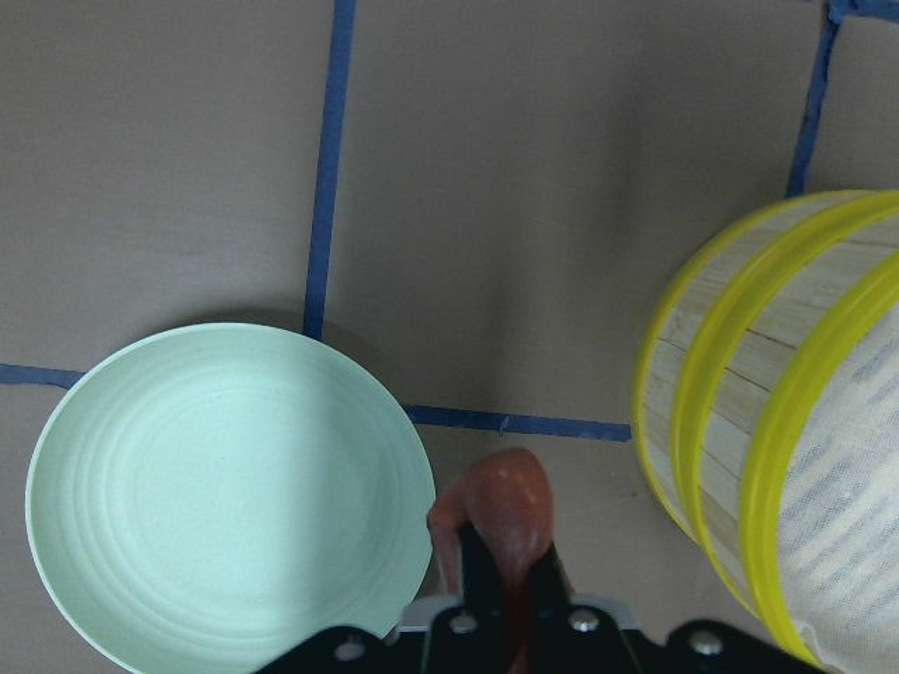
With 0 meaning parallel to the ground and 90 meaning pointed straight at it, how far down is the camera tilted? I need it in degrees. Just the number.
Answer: 79
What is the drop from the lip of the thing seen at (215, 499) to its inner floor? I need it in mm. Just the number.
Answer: 21
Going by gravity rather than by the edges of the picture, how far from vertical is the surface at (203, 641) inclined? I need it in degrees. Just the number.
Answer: 61
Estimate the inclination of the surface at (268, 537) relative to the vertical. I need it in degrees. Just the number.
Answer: 89
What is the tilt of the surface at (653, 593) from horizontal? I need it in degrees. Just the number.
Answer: 0
